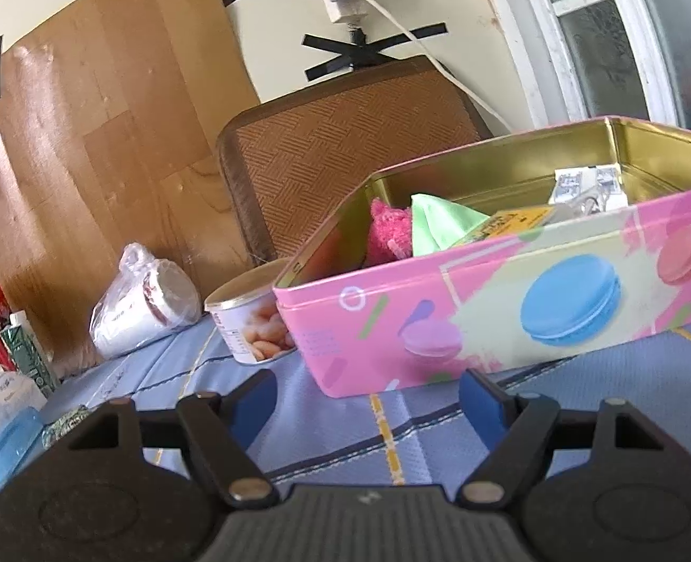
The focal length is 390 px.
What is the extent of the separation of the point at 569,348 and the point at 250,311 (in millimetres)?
206

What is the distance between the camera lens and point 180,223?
52.9cm

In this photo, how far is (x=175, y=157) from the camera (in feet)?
1.639

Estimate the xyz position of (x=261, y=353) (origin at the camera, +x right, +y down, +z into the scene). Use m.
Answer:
(-0.063, 0.054, 0.285)

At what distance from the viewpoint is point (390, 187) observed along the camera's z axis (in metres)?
0.447

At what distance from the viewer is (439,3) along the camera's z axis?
49.5 cm

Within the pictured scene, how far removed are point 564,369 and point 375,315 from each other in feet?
0.311

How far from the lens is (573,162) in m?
0.384

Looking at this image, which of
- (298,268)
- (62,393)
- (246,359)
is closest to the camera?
(298,268)

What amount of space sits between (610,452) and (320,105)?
51.2cm

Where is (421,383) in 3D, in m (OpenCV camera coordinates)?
(0.038, 0.052, 0.194)

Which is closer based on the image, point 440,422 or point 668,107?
point 440,422

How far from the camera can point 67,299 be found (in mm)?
523

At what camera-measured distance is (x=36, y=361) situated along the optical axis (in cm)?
42.9

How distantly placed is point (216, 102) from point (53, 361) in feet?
1.654

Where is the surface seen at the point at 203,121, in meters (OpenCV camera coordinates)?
(-0.199, -0.220, 0.492)

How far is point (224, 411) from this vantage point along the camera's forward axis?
98mm

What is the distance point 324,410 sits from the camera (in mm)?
207

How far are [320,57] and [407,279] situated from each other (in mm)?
458

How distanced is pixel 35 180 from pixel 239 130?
1.145ft

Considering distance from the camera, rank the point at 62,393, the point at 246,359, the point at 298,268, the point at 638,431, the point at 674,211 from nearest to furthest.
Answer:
the point at 638,431 → the point at 674,211 → the point at 298,268 → the point at 246,359 → the point at 62,393

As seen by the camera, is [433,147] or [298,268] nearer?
[298,268]

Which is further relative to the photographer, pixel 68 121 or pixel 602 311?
pixel 68 121
